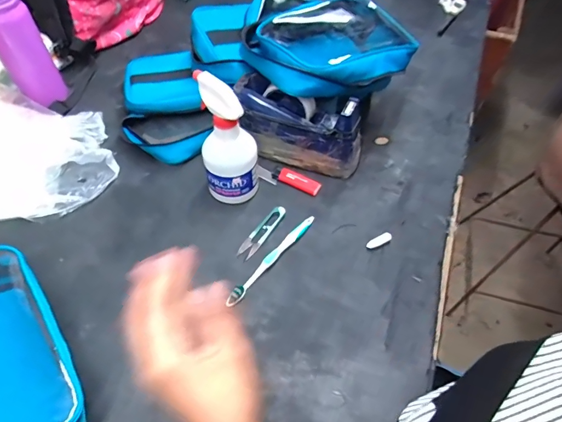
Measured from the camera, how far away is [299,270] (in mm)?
535

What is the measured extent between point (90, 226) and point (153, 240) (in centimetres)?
10.2

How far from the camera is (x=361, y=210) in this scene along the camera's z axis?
1.975ft

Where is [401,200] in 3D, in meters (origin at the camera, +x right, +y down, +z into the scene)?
(0.187, -0.017, 0.612)

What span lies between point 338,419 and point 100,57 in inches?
32.15

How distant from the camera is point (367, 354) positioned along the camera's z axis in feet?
1.54

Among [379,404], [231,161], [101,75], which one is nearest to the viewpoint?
[379,404]

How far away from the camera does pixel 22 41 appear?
2.092 feet

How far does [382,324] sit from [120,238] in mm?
379

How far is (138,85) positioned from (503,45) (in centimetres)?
106.8

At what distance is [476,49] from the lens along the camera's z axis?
2.784 ft

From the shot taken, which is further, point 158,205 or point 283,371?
point 158,205

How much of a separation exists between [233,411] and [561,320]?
1.44 m

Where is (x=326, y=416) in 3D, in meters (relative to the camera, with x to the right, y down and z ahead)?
(0.049, 0.226, 0.429)

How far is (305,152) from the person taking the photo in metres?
0.62

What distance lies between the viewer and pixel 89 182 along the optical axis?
0.62 meters

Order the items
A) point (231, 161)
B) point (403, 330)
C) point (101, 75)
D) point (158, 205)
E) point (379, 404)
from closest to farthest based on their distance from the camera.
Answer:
point (379, 404), point (403, 330), point (231, 161), point (158, 205), point (101, 75)

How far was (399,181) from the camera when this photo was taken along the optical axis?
2.070 ft

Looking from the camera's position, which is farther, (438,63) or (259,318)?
(438,63)

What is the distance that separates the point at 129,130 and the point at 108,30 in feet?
0.96

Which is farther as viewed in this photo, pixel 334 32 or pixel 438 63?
pixel 438 63

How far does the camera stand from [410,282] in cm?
52.7

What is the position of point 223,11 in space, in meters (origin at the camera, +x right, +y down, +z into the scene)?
(-0.108, -0.371, 0.723)
